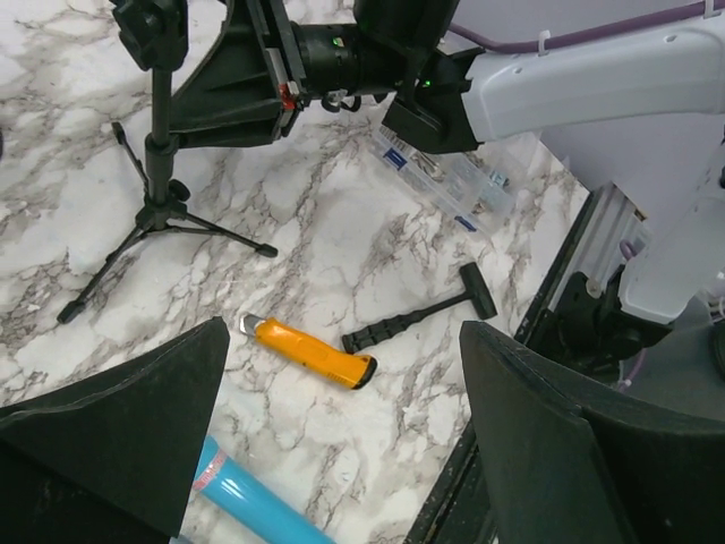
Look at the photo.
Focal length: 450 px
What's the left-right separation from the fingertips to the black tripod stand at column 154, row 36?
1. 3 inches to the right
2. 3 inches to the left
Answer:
2
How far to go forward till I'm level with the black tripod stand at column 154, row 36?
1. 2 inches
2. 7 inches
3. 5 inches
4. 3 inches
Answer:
3
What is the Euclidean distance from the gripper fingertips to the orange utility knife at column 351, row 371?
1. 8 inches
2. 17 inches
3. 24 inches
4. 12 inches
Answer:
4
